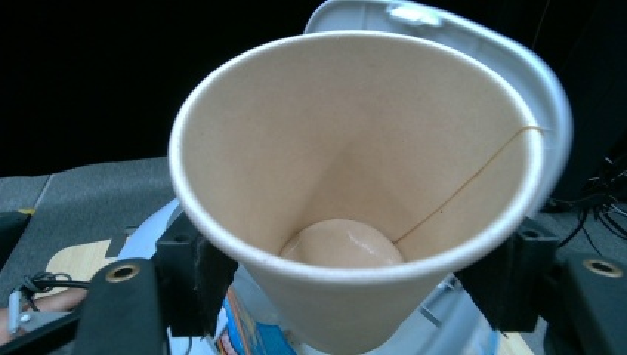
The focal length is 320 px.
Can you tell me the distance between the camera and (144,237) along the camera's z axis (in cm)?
19.8

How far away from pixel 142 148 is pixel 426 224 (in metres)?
1.64

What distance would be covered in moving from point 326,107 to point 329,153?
0.03m

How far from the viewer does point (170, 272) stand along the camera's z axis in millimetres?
70

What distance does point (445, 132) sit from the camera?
9.1 centimetres

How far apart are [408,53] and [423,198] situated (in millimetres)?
50

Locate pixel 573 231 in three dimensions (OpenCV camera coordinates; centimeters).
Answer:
(113.3, 23.7, 138.9)

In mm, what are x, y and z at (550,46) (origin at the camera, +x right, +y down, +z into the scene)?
(842, -463, 1129)

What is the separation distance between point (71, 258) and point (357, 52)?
573 millimetres

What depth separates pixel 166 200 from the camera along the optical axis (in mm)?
1505

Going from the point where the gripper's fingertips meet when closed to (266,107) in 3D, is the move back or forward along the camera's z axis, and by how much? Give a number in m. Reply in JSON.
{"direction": "back", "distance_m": 0.018}

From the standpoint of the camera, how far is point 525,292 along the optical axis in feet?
0.24

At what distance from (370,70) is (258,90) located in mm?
34

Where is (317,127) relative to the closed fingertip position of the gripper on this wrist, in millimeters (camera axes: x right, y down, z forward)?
(-7, -24, 4)

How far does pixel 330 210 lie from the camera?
162 millimetres

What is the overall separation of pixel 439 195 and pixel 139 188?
170.2 centimetres

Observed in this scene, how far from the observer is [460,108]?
0.277ft

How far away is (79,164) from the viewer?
1537 mm

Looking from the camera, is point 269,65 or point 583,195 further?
point 583,195

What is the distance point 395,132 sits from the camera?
0.363 ft

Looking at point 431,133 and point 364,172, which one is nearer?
point 431,133

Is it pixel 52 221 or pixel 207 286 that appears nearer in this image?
pixel 207 286

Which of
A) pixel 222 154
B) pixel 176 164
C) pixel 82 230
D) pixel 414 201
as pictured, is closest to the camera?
pixel 176 164

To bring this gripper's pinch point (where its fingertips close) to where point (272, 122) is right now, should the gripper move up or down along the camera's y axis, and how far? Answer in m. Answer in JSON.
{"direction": "up", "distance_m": 0.024}

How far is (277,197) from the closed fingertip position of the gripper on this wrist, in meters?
0.03

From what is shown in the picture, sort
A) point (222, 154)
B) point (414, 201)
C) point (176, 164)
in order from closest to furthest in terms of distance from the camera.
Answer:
point (176, 164)
point (222, 154)
point (414, 201)

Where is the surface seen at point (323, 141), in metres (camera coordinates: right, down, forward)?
(0.004, -0.014, 0.124)
